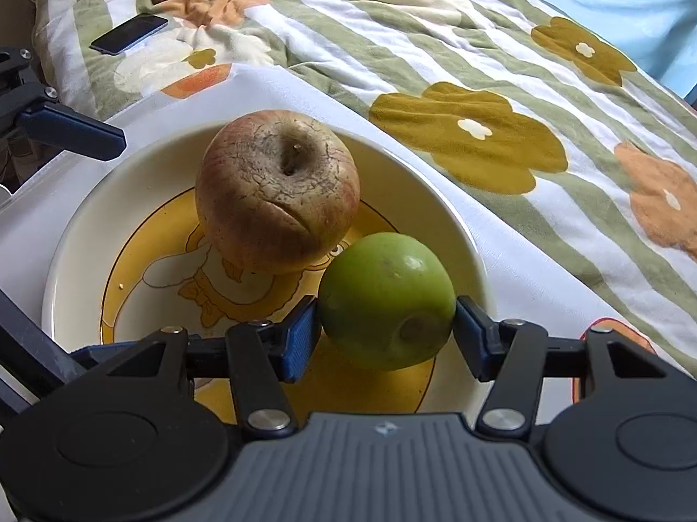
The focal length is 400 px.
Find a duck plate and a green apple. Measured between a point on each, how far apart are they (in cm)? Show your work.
Duck plate: at (78, 221), depth ≈ 14.7 cm
Green apple: at (387, 301), depth ≈ 11.7 cm
Gap in the image plane ≈ 14.5 cm
Depth gap = 14.7 − 11.7 = 3.0 cm
Distance = √(gap in the image plane² + depth gap²) = √(14.5² + 3.0²) = 14.8 cm
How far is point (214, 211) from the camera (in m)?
0.144
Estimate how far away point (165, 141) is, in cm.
18.4
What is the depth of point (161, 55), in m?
0.556
